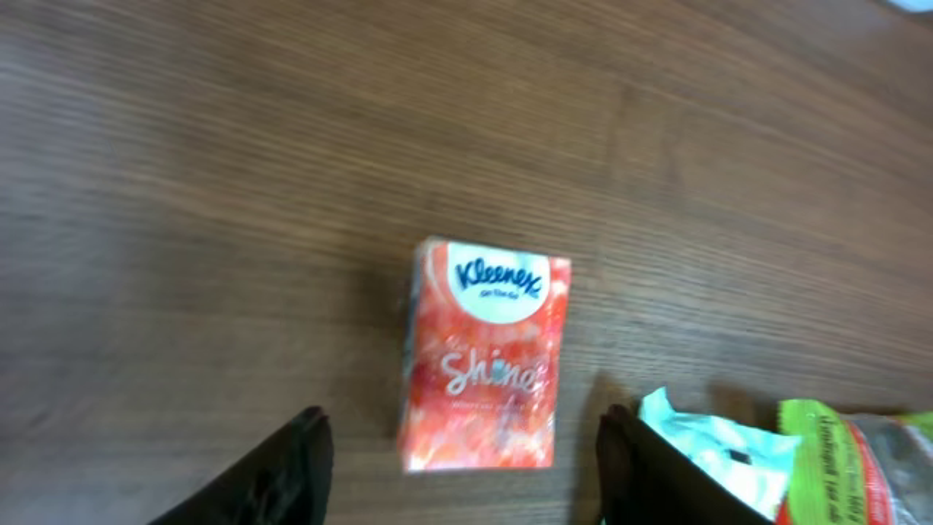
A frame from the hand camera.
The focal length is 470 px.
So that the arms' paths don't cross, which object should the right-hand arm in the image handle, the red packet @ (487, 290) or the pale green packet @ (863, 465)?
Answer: the pale green packet
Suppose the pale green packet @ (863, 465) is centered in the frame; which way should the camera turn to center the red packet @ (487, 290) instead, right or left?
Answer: left
